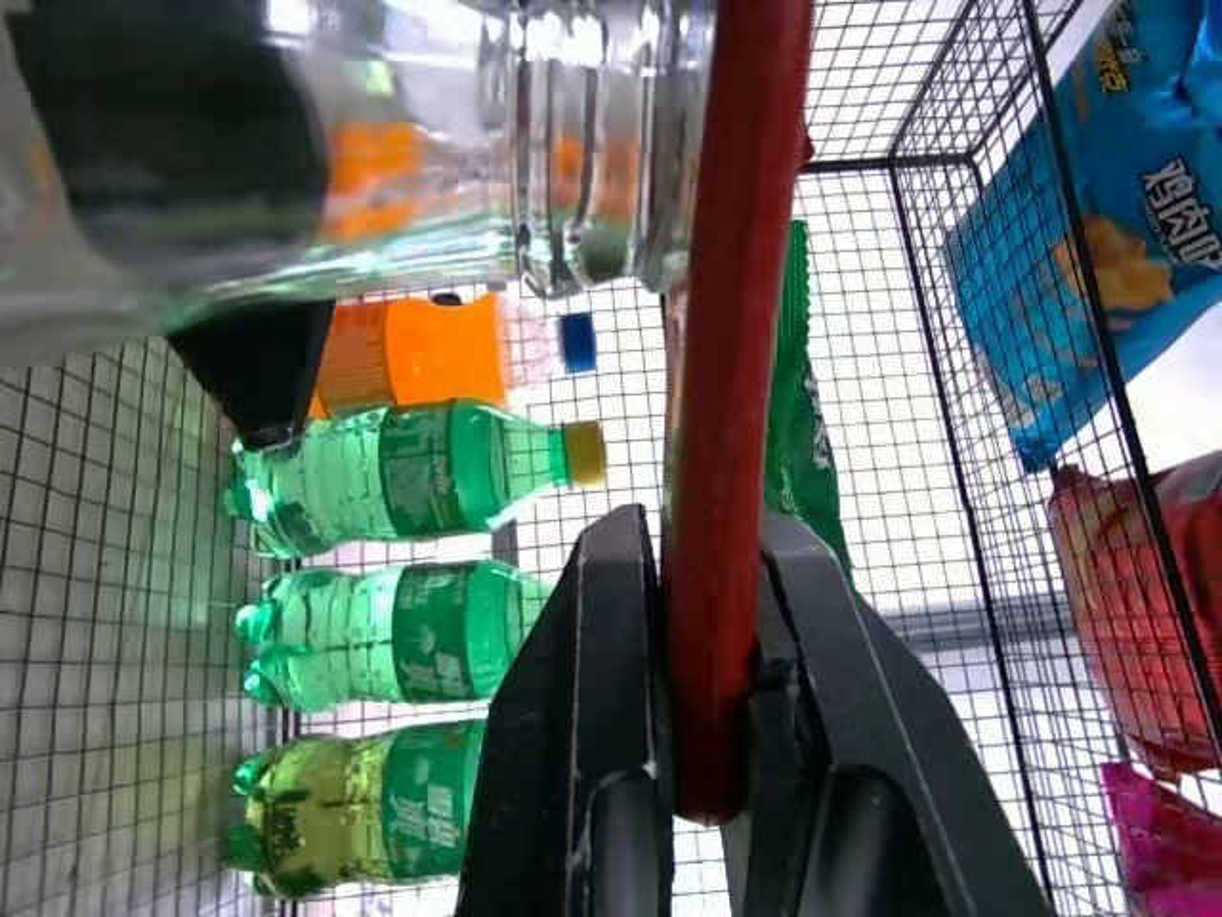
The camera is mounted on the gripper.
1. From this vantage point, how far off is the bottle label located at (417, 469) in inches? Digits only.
12.2
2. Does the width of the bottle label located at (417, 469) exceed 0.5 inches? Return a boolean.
true
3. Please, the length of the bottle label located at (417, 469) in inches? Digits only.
2.1
